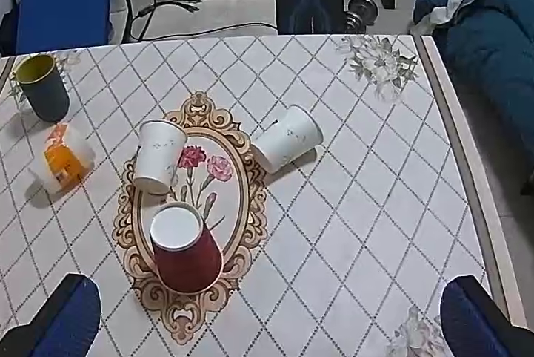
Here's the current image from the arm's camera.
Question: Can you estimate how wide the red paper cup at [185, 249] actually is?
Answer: 3.0 in

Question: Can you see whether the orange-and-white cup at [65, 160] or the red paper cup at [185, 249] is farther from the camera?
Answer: the orange-and-white cup

